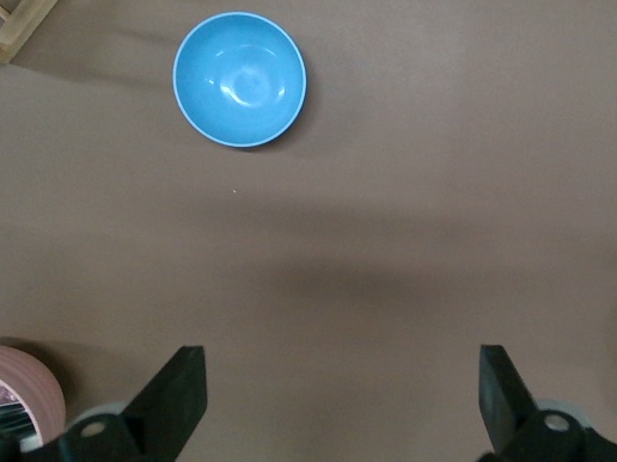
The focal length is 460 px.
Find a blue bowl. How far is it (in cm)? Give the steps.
Location: (238, 68)
Edges: (239, 12), (239, 146)
Size in pixels = 146 - 12 = 134 px
Real size ≈ 13.5 cm
Distance from the camera = focal length × real size / size in pixels = 460 × 13.5 / 134 = 46.3 cm
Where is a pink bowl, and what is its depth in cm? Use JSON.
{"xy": [12, 367], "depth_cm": 49.3}
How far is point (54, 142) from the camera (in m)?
0.521
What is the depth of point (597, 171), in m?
0.538
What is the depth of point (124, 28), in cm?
50.6
